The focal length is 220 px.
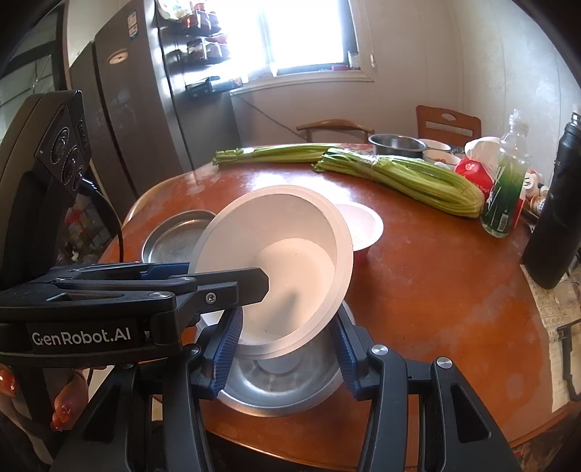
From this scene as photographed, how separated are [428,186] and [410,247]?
142 millimetres

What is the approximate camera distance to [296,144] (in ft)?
1.914

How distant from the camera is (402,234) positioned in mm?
319

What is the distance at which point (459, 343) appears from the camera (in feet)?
0.567

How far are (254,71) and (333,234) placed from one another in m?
1.528

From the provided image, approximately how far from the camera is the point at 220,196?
1.662ft

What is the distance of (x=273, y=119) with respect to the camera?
1293mm

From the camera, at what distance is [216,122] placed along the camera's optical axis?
3.667 ft

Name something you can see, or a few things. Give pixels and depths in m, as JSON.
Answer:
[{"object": "refrigerator", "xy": [145, 90], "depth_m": 0.672}]

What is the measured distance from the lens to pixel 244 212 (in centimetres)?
15.3

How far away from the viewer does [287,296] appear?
0.494ft

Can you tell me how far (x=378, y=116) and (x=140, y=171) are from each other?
1.432 meters

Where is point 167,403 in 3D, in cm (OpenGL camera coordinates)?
(-3.5, -4.6, -4.7)

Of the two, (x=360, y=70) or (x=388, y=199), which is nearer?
(x=388, y=199)

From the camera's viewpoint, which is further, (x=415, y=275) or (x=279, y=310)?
(x=415, y=275)

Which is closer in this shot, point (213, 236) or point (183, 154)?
point (213, 236)

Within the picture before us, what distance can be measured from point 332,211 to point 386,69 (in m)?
1.408

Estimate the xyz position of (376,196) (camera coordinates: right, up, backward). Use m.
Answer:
(0.178, 0.103, -0.412)
